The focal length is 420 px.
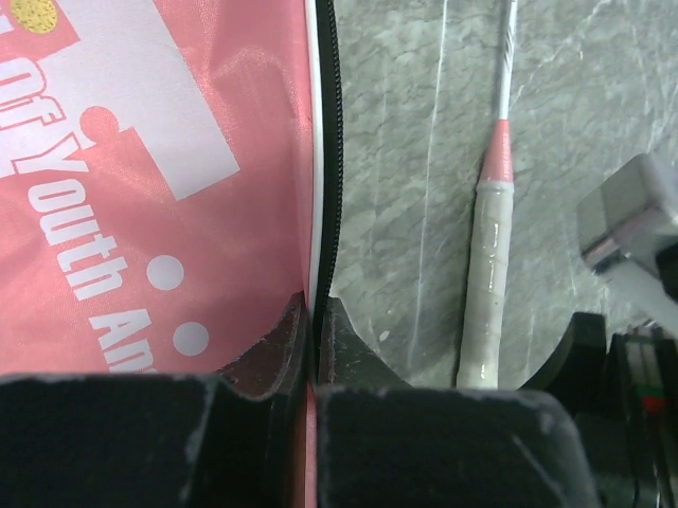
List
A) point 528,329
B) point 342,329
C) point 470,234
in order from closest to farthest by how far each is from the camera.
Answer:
point 342,329, point 470,234, point 528,329

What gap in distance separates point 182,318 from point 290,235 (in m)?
0.057

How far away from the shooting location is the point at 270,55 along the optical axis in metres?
0.172

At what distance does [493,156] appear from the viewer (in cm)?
28.0

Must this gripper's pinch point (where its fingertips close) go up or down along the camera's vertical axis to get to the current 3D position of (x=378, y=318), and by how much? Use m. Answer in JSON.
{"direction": "down", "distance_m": 0.020}

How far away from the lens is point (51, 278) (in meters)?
0.158

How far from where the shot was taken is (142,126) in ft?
0.548

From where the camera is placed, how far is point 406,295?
10.54 inches

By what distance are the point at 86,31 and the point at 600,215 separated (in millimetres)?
189

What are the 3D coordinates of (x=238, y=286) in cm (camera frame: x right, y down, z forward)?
(-4.2, 1.3, 17.9)

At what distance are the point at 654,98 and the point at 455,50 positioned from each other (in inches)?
10.89

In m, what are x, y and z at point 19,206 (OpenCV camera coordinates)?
(-0.118, -0.018, 0.152)

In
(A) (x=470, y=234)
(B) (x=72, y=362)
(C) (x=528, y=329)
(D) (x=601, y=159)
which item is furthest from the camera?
(D) (x=601, y=159)

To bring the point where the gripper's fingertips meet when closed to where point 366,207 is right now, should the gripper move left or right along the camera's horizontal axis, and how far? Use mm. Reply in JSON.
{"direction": "right", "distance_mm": 23}

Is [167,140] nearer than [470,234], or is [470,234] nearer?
[167,140]

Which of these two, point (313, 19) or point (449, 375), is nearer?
point (313, 19)

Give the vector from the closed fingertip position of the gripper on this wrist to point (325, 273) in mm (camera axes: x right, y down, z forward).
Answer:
(2, -12, -13)

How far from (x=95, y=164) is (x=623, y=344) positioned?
0.662ft

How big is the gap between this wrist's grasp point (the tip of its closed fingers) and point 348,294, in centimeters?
9.7

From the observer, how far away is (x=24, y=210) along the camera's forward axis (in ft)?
0.502

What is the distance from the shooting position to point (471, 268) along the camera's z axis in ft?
0.931

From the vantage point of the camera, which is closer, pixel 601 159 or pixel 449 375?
pixel 449 375

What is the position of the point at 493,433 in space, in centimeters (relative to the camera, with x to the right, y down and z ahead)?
(1.2, 1.4, 3.1)

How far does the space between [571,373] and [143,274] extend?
0.556 ft

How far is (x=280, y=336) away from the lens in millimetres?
103

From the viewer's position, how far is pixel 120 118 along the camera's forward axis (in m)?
0.164

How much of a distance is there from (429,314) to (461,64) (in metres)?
0.170
